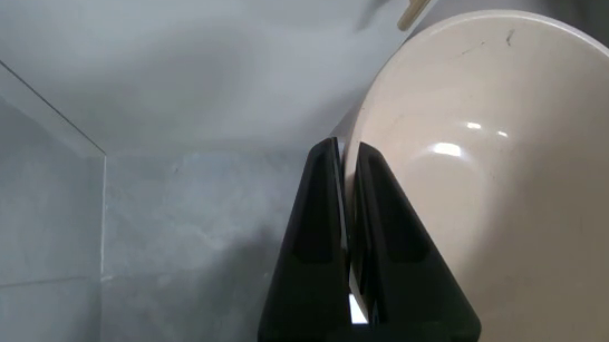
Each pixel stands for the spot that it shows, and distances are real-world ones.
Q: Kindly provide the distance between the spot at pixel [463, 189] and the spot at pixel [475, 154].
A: That's roughly 2 centimeters.
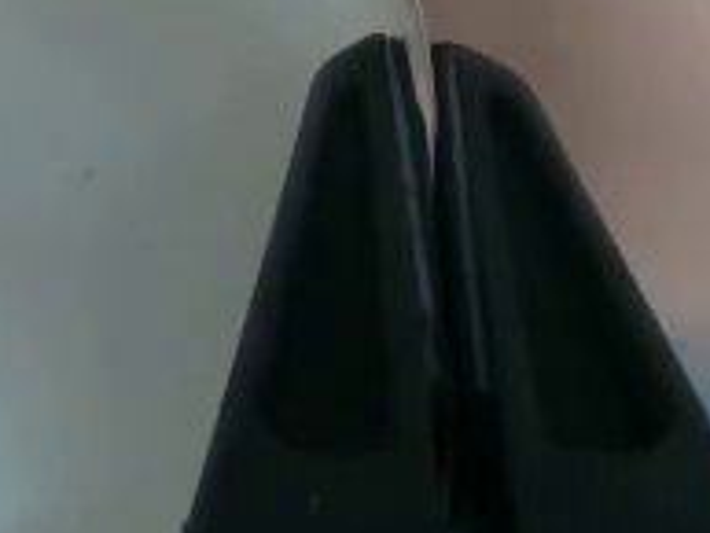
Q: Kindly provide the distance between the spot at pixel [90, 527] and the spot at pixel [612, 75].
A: That's roughly 11 centimeters.
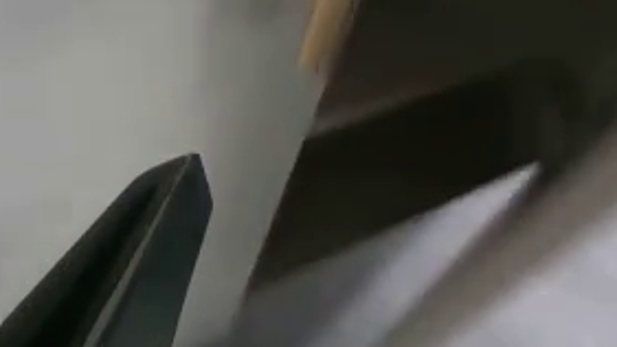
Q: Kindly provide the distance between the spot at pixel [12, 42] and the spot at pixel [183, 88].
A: That's roughly 8 centimeters.
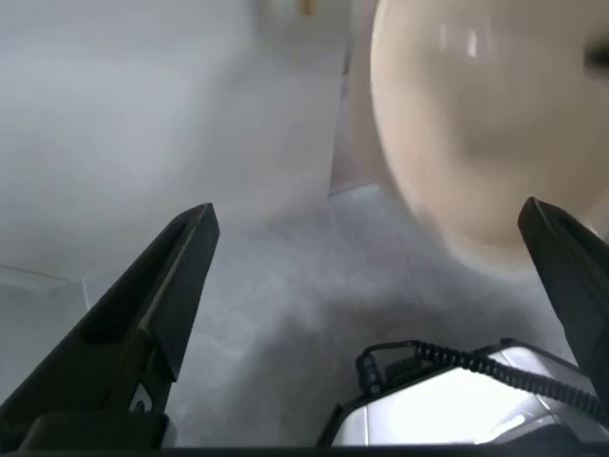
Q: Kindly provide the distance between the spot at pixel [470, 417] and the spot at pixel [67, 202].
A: That's roughly 50 centimeters.
